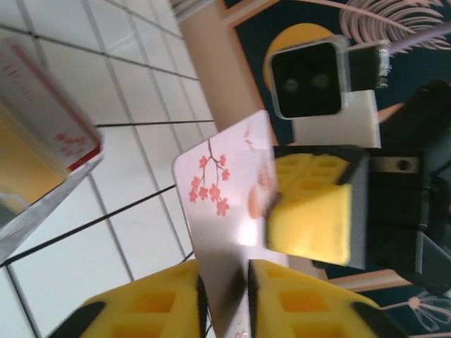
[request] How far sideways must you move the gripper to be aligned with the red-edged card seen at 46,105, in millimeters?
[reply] 123 mm to the left
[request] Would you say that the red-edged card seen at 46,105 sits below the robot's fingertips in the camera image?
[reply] no
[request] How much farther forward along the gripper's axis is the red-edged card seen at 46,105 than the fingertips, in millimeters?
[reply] about 119 mm
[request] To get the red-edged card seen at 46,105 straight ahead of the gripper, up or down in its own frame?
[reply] up
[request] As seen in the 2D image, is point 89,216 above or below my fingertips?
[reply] above
